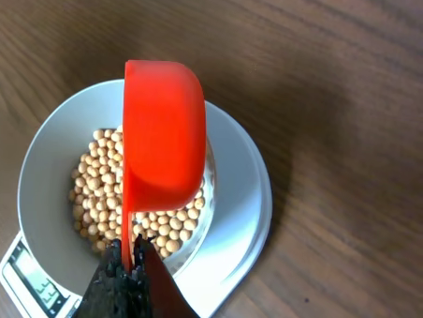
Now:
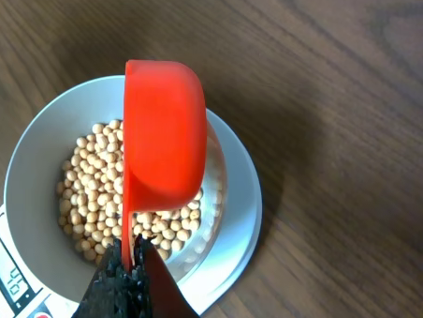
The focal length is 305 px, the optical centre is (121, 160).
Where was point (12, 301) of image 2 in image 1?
[46, 308]
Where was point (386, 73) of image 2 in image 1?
[385, 28]
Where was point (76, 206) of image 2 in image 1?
[88, 210]
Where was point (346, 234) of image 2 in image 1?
[365, 201]
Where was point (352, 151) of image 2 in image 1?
[359, 115]
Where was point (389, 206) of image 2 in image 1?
[409, 166]
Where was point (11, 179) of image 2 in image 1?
[23, 193]
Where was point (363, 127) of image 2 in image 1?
[368, 88]
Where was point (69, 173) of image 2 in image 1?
[78, 180]
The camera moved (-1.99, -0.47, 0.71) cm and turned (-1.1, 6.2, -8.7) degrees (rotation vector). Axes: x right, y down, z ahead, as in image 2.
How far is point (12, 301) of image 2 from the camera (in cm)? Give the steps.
In image 1: (46, 308)
Lens distortion: small
Without the rotation = (46, 308) rotated by (1.1, -6.2, 8.7) degrees = (-11, 290)
Disparity in x = -11 − 12 = -23 px
Pixels from centre = -11 − 121 = -132 px
Depth = (focal length × move right − pixels from centre × move ahead) ÷ disparity = (305 × (-1.99) − (-132) × 0.71) ÷ (-23) = (-606.95 − (-93.72)) ÷ (-23) = -513.23 ÷ (-23) = 22.3 cm
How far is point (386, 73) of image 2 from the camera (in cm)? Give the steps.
In image 1: (385, 28)
Lens distortion: small
Without the rotation = (385, 28) rotated by (1.1, -6.2, 8.7) degrees = (349, 68)
Disparity in x = 349 − 386 = -37 px
Pixels from centre = 349 − 121 = 228 px
Depth = (focal length × move right − pixels from centre × move ahead) ÷ disparity = (305 × (-1.99) − 228 × 0.71) ÷ (-37) = (-606.95 − 161.88) ÷ (-37) = -768.83 ÷ (-37) = 20.8 cm
